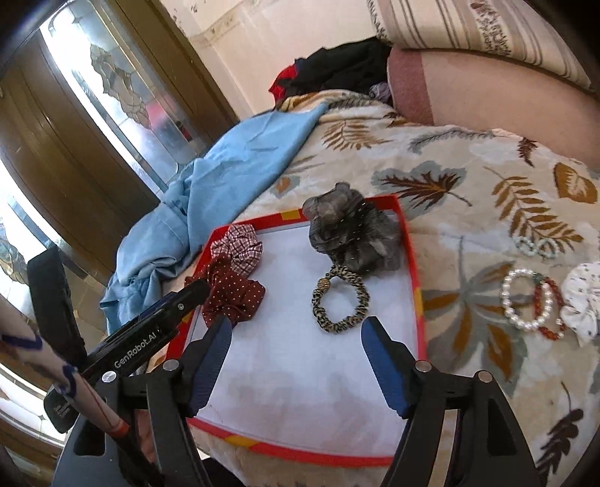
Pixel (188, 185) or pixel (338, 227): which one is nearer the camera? I'd say pixel (338, 227).
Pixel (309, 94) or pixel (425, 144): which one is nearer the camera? I'd say pixel (425, 144).
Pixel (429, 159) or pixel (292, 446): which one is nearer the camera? I'd say pixel (292, 446).
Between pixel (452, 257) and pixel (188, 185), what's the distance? Just about 640 millimetres.
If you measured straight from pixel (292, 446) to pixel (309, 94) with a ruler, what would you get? About 751 millimetres.
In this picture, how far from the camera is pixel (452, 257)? 200 millimetres from the camera.
